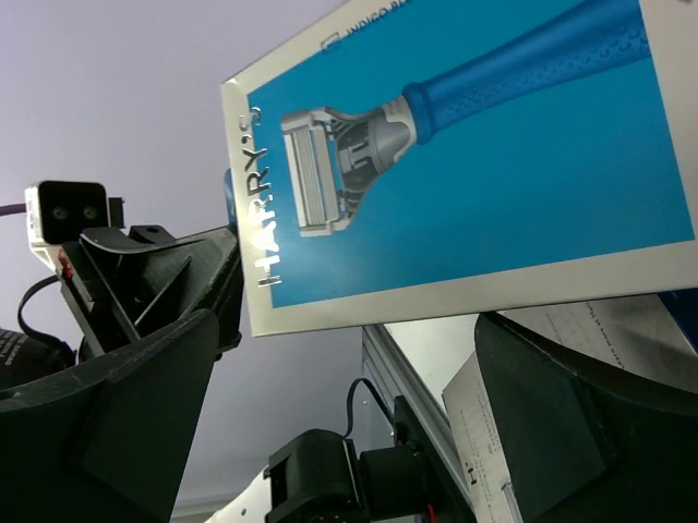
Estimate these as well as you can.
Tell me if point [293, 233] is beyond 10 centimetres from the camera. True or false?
true

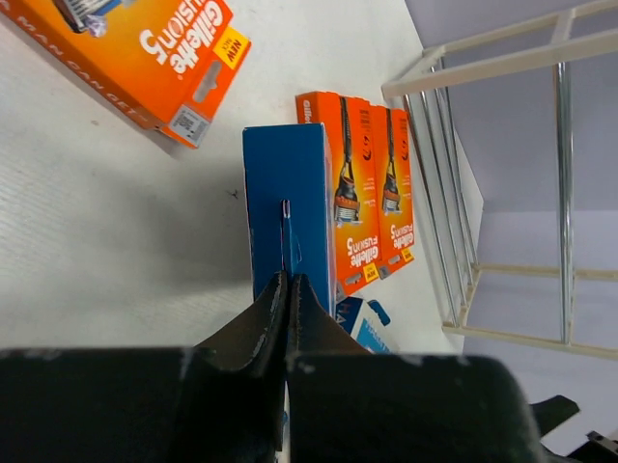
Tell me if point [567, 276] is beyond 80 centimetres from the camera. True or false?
false

